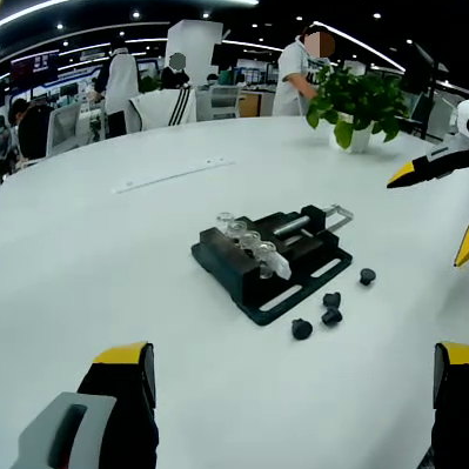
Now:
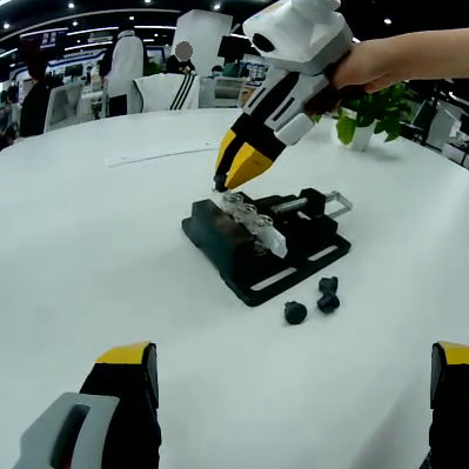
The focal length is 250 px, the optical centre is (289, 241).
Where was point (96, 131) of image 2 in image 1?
[99, 154]
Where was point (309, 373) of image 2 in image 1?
[316, 384]
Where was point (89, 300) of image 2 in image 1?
[112, 330]
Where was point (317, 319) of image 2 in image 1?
[322, 333]
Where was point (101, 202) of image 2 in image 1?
[111, 232]
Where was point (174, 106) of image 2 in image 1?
[172, 121]
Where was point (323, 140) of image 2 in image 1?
[322, 145]
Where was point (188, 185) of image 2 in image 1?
[193, 208]
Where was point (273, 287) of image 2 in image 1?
[280, 306]
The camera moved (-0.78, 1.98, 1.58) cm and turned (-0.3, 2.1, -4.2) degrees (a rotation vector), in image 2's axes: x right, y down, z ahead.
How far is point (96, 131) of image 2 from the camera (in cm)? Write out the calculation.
In image 1: (99, 154)
Lens distortion: too large to triangulate
Estimated depth ~ 59.0 cm
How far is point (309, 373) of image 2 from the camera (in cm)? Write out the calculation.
In image 1: (316, 384)
Lens distortion: too large to triangulate
Estimated depth ~ 16.2 cm
